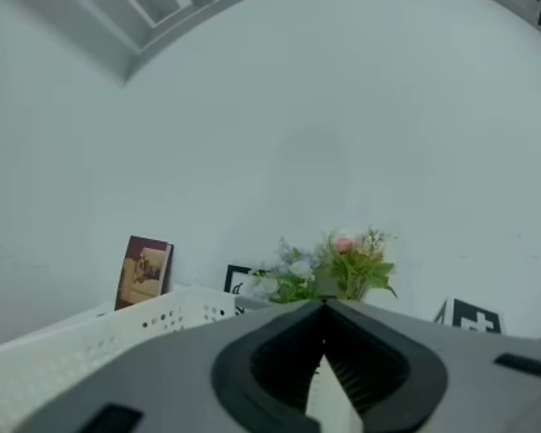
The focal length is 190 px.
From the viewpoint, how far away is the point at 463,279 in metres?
0.37

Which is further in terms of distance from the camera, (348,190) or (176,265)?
(176,265)

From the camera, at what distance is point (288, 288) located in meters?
0.37

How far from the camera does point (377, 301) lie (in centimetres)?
43.8

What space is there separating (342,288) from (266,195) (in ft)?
0.98

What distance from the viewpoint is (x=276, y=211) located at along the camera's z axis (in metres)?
0.52

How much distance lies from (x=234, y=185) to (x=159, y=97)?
48.7 centimetres

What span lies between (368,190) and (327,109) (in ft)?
0.86

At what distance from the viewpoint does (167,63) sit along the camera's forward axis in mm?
651

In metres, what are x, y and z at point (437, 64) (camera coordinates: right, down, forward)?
(0.543, -0.540, 0.395)

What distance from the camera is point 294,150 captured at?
1.669ft

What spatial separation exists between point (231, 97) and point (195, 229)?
0.42m

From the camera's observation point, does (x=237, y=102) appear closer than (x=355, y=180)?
No

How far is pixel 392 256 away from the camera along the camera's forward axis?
43.3 cm

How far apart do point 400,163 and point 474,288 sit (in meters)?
0.45

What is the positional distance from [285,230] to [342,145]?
27.6cm

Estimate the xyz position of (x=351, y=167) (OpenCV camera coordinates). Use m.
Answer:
(0.209, -0.130, 0.469)

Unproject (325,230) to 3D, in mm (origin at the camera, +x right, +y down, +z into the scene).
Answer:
(139, 37, 480)

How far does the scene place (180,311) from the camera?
0.968 feet

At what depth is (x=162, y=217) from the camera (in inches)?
23.78

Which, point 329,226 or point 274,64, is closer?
point 329,226
